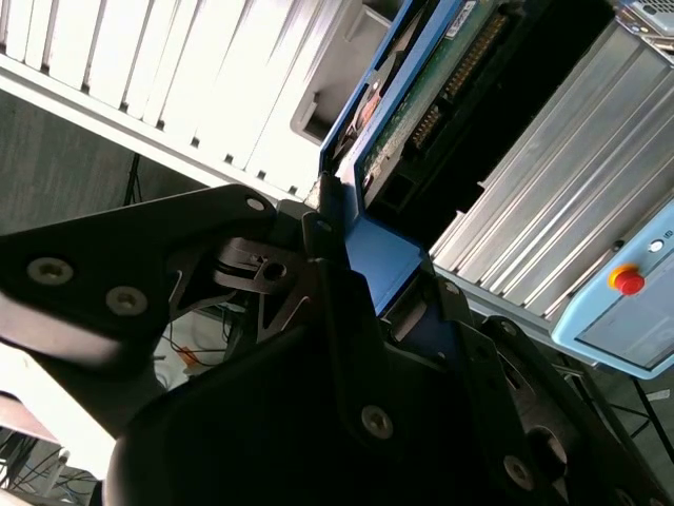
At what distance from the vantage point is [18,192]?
1341 millimetres

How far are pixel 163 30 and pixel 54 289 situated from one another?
1.363 ft

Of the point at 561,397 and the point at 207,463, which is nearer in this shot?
the point at 207,463

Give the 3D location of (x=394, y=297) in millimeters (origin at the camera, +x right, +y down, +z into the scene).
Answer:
(20, 16, 140)

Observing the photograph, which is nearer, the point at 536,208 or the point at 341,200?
the point at 341,200

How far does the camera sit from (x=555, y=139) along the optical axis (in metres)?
0.457

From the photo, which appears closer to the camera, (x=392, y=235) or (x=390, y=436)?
(x=390, y=436)

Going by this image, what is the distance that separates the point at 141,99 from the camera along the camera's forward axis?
431 mm

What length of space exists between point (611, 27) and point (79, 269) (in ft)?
1.653

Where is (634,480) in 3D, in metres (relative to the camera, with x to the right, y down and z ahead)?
(0.063, 0.048, 0.087)

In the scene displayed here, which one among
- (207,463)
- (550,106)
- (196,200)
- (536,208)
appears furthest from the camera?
(536,208)

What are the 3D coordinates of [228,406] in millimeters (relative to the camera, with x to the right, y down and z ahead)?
(-16, 24, 64)

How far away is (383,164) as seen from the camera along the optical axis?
0.133 meters

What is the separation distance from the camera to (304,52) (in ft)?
1.345

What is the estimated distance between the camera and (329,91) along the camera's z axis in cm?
42.1

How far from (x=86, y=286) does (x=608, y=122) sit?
0.527 metres

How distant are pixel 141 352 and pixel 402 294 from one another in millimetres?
89

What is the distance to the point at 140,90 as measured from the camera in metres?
0.427

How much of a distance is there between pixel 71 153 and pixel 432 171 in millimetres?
1449

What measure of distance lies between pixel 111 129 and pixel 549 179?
0.494 metres

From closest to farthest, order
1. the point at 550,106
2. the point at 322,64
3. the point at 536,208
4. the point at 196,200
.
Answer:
1. the point at 196,200
2. the point at 322,64
3. the point at 550,106
4. the point at 536,208

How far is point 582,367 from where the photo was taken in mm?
1598

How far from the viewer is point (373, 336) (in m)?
0.083
